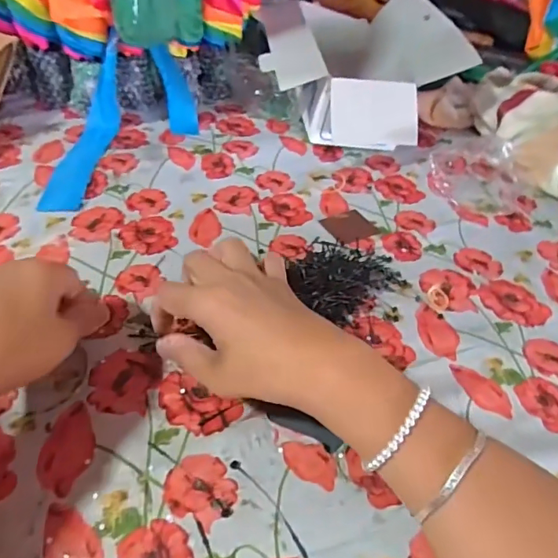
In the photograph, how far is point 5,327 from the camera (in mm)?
232

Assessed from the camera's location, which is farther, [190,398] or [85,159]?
[85,159]

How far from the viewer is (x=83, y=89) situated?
53.7cm

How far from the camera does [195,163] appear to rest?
0.50 meters

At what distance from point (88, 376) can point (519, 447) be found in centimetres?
27.9

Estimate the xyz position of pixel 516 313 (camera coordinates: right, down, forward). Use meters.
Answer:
(0.191, 0.028, 0.382)

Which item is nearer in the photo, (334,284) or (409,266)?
(334,284)

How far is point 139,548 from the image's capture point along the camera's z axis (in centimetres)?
24.3

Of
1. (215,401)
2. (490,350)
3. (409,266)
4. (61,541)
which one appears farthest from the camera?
(409,266)

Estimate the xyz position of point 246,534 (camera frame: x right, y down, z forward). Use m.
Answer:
(-0.017, 0.134, 0.251)

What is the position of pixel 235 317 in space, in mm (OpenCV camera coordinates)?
(-24, 21, 263)

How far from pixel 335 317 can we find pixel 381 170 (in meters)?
0.24

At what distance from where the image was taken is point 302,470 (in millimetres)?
278

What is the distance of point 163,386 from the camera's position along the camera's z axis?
0.31 meters

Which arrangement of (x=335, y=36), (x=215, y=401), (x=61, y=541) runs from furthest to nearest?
(x=335, y=36) → (x=215, y=401) → (x=61, y=541)

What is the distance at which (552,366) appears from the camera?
1.135 ft

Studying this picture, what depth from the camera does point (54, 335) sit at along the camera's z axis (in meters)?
0.26

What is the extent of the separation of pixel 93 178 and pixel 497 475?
42.1cm

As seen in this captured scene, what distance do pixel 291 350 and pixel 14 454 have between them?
0.17m

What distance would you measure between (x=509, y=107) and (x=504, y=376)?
0.36 m

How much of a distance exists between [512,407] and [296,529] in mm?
168

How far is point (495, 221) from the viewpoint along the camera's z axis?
47.2 cm

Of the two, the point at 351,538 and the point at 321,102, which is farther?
the point at 321,102
